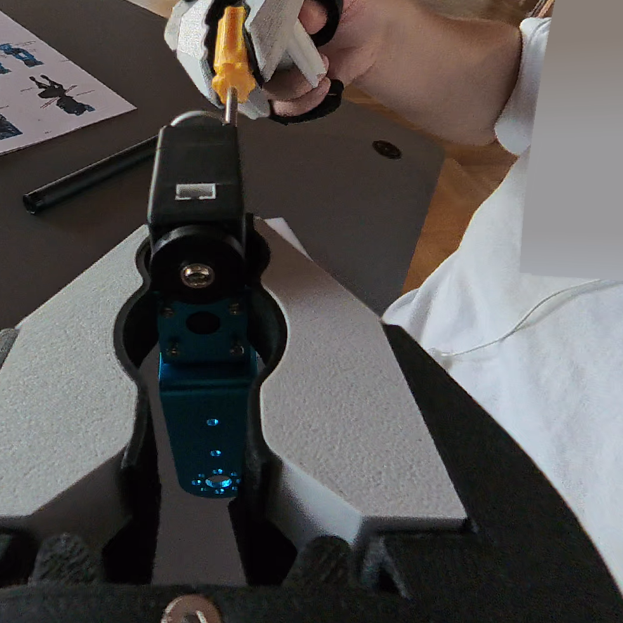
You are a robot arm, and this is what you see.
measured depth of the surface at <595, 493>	23 cm.
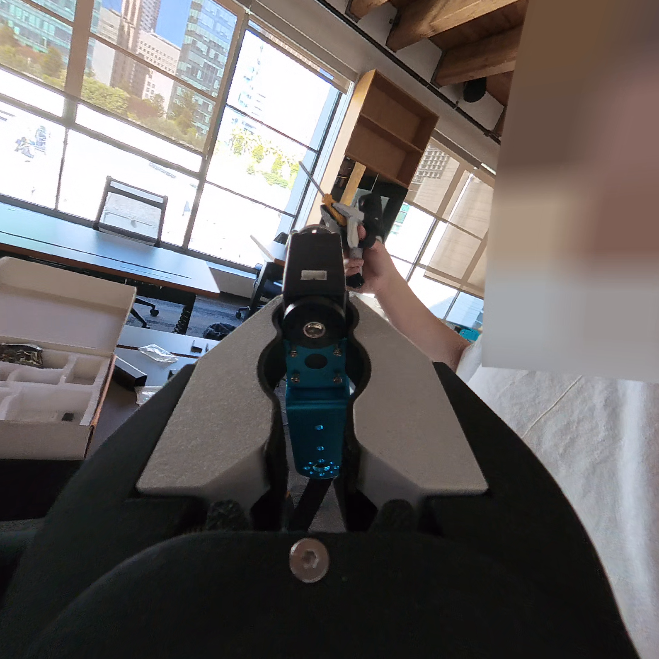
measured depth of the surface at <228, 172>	375 cm.
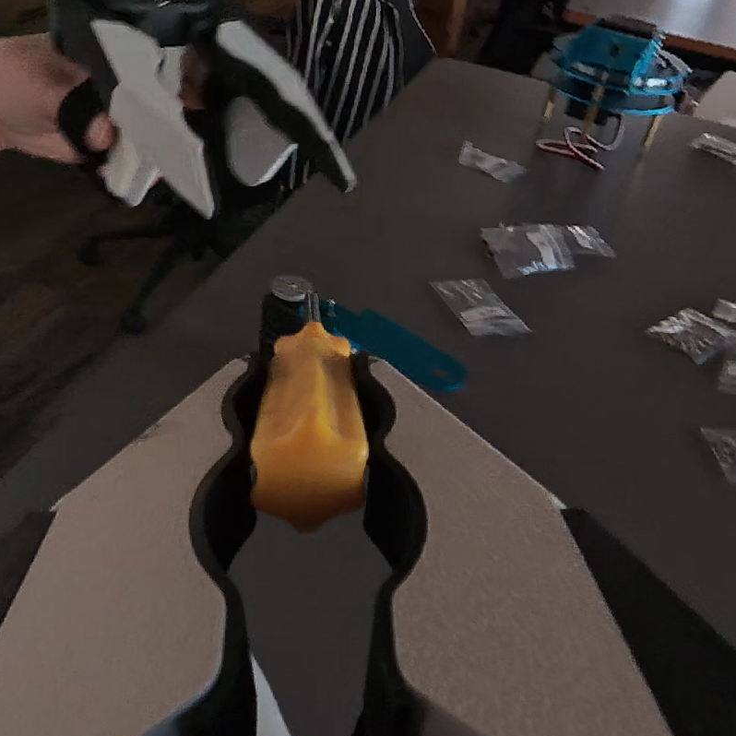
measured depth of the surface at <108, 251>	238 cm.
